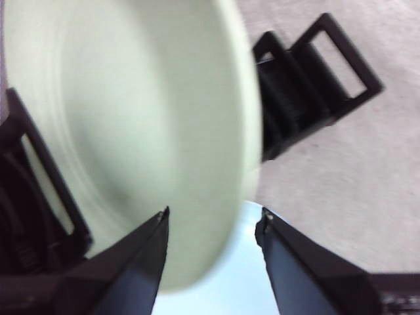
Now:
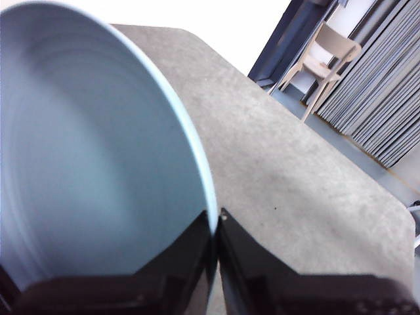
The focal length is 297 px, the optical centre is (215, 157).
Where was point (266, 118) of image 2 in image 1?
[402, 12]
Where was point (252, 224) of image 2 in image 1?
[380, 103]
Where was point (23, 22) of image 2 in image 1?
out of view
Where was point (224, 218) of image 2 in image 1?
on the gripper
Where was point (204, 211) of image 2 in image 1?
on the gripper
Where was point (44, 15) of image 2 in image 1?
out of view
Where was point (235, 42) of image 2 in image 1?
out of view
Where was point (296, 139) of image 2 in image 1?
out of view
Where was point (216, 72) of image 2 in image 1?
out of view
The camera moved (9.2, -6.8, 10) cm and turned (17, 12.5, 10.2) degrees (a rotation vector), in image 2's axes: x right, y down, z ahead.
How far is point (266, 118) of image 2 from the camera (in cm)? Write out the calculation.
Same point in image 1: (402, 12)
Lens distortion: small
Corrected for the turn = (402, 12) rotated by (-17, -12.5, -10.2) degrees = (293, 98)
Parallax in x = 293 - 266 = 27 px
Pixels from centre = 293 - 215 = 78 px
Depth = (focal length * move right - pixels from centre * move ahead) / parallax = (297 * 9.2 - 78 * 10) / 27 = (2732.4 - 780) / 27 = 1952.4 / 27 = 72.3 cm
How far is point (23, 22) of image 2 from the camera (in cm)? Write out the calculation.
Same point in image 1: out of view, so can't triangulate
Depth ≈ 14.6 cm
